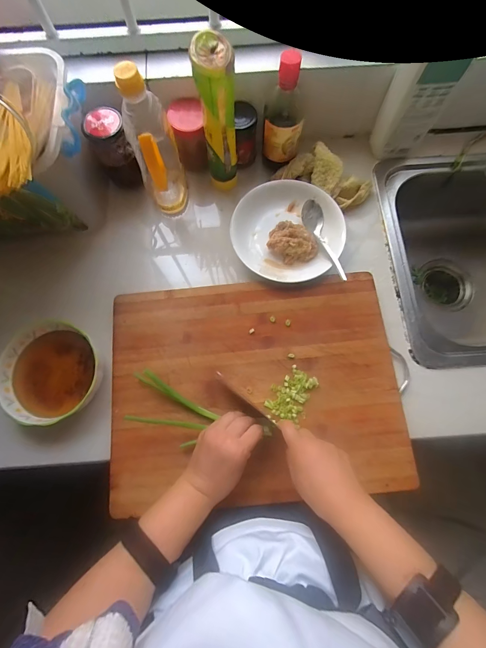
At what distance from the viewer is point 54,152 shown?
0.377 meters

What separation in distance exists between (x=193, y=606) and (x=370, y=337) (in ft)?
1.308

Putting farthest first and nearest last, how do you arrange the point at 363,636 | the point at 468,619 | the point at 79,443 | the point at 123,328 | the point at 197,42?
the point at 79,443
the point at 123,328
the point at 197,42
the point at 468,619
the point at 363,636

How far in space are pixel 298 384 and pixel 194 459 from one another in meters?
0.187

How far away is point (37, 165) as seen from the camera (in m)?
0.361

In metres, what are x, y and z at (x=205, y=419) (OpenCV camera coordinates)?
(-0.059, 0.149, 0.430)

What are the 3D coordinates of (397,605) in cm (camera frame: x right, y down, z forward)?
(14.2, 25.9, 25.5)

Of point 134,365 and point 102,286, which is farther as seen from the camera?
point 102,286

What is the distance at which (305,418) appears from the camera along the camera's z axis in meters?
0.426

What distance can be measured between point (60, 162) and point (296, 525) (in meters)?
0.637

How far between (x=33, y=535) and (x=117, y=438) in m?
0.315

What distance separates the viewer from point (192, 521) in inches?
12.91

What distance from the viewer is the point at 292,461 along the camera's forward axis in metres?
0.354

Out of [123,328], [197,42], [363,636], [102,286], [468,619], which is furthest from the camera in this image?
[102,286]

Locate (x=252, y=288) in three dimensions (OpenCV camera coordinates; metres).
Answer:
(0.017, -0.061, 0.480)

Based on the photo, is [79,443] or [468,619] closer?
[468,619]

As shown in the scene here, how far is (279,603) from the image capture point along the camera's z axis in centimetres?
21.8

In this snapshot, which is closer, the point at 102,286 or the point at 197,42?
the point at 197,42

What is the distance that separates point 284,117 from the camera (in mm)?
473

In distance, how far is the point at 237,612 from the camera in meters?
0.204

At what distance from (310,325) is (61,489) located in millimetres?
596

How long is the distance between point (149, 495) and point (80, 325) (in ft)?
1.239

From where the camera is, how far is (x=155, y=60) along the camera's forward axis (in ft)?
1.556
